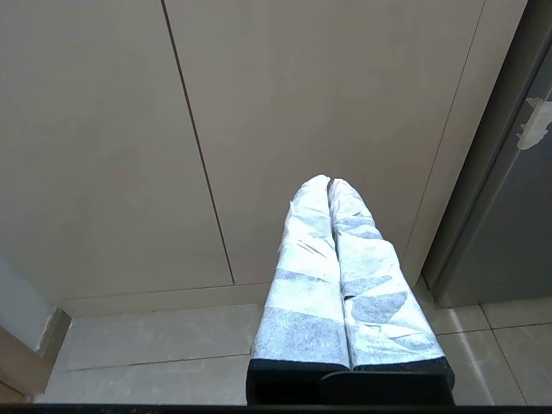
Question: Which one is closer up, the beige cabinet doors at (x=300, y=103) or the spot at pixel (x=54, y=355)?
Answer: The beige cabinet doors at (x=300, y=103).

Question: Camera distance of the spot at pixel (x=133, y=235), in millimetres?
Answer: Roughly 833 mm.

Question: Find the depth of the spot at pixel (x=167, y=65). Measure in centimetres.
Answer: Roughly 55.9 cm.

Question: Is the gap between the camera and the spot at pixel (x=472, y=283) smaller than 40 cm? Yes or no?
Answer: No.

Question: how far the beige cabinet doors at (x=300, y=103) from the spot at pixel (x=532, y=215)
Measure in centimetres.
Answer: Roughly 55.8 cm.

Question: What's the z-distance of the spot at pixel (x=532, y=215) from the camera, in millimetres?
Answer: Roughly 764 mm.

